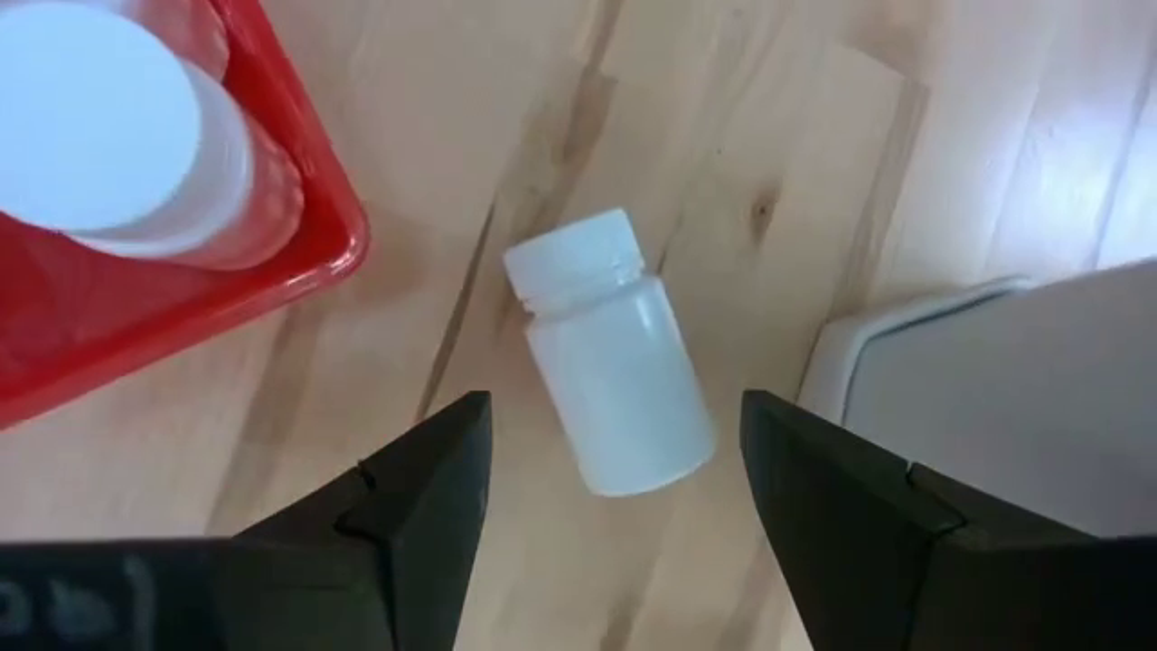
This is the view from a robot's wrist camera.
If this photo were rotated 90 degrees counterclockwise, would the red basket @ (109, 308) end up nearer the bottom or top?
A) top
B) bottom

B)

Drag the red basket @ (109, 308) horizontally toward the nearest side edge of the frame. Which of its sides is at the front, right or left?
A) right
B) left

B)

